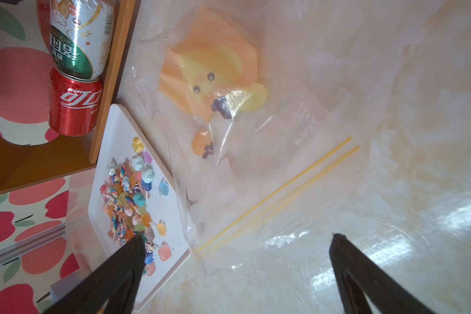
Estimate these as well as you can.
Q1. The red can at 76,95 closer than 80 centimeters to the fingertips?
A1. yep

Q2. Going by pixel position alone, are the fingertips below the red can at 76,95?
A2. yep

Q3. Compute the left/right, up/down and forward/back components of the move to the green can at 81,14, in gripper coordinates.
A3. left: 19.3 centimeters / up: 10.9 centimeters / forward: 20.9 centimeters

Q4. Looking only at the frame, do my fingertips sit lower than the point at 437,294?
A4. nope

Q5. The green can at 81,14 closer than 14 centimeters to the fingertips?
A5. nope

